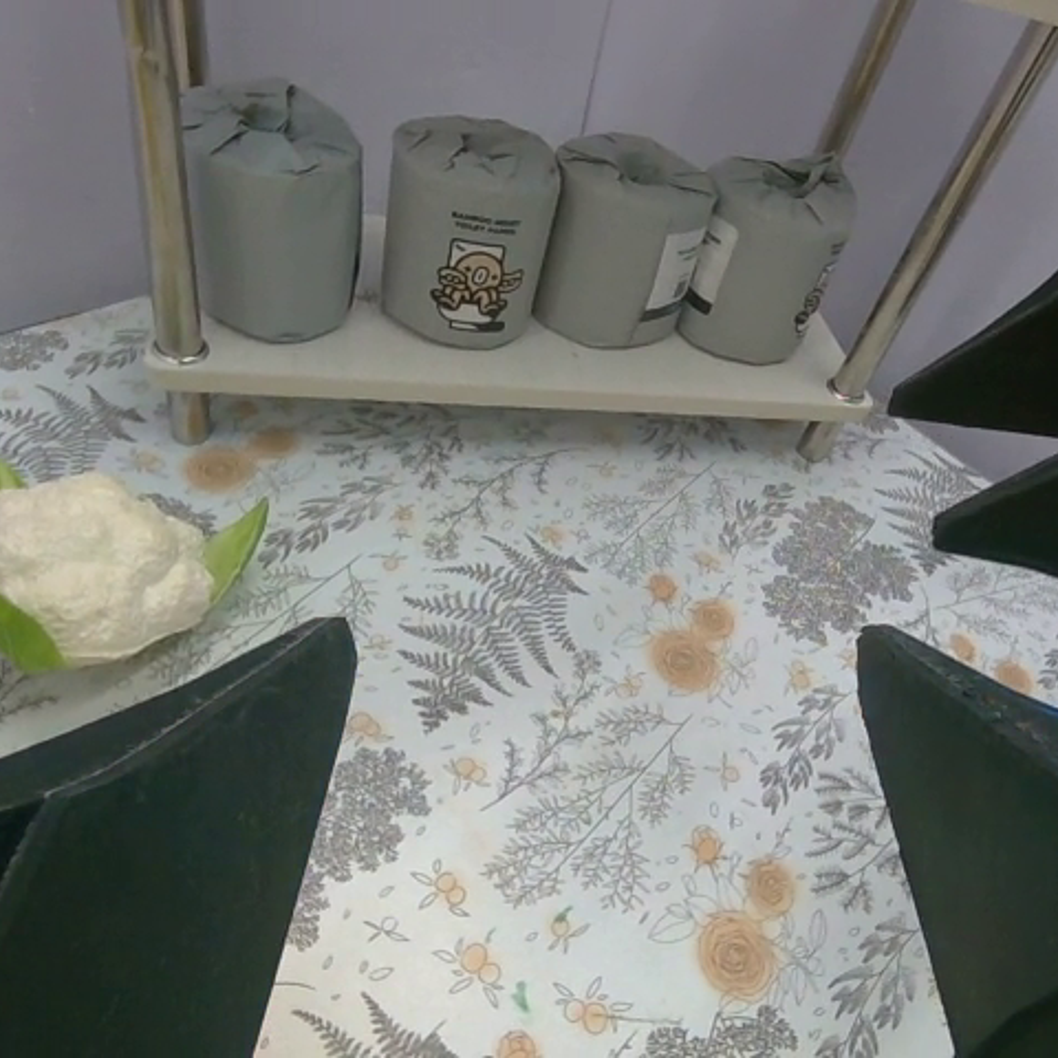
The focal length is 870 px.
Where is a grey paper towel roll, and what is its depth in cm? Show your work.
Location: (635, 203)
Opposite edges: (612, 346), (642, 136)
Size in pixels = √((642 − 612)² + (346 − 136)²) = 212 px
Physical size ≈ 14.4 cm
Distance from the camera = focal length × physical size / size in pixels = 870 × 14.4 / 212 = 59.1 cm
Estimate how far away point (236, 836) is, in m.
0.10
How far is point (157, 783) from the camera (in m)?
0.09
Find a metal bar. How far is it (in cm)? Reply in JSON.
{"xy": [1041, 42], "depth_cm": 47.3}
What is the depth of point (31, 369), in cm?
55.6
